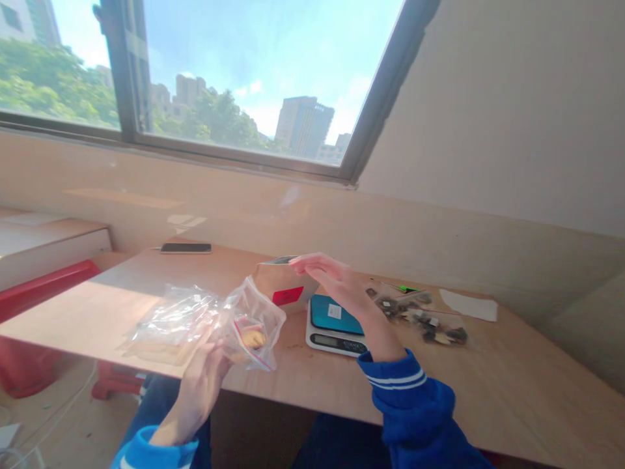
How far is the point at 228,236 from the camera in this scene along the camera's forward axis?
87.5 centimetres

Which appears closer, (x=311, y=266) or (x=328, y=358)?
(x=311, y=266)

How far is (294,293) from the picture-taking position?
0.434m

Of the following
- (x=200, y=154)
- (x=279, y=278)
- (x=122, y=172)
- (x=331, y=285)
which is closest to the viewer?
(x=331, y=285)

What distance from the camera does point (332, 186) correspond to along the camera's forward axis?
0.655 meters

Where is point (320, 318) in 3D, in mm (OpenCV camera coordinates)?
(16, 258, 484)

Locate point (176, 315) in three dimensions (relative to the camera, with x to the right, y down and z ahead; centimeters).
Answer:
(-28.1, 22.4, 39.3)

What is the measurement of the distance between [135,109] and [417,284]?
117.7cm

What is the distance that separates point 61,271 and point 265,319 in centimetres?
81.2

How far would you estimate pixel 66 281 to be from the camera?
0.558 metres

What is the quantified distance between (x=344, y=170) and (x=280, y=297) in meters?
0.511

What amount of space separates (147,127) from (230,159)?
0.338 metres

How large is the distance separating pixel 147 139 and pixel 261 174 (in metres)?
0.389

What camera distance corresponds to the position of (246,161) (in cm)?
61.9

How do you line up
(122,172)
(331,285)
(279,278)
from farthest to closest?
(122,172), (279,278), (331,285)

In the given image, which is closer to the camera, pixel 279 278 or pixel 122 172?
pixel 279 278

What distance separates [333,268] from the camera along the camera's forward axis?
28.8 centimetres

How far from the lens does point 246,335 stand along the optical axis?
0.268 meters

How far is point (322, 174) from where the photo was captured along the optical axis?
650 millimetres

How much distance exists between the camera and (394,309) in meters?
0.594

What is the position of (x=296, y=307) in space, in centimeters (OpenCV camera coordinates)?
(-4.4, 24.7, 52.6)

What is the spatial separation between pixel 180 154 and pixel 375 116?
579 mm
